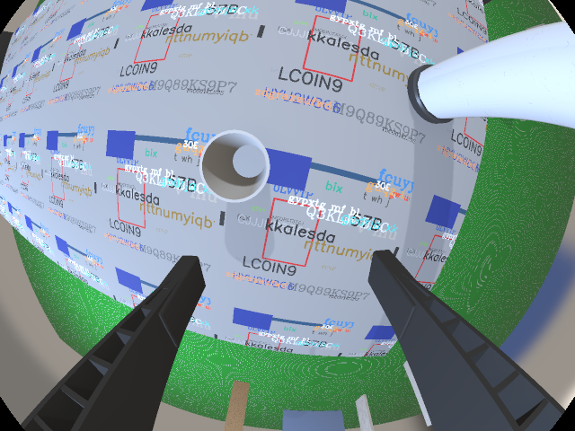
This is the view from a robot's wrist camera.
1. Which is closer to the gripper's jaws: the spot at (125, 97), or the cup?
the cup
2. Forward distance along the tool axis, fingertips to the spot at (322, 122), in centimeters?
approx. 18.9 cm
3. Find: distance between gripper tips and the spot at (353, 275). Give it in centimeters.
approx. 25.4 cm
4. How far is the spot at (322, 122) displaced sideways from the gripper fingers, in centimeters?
4.8 cm to the right
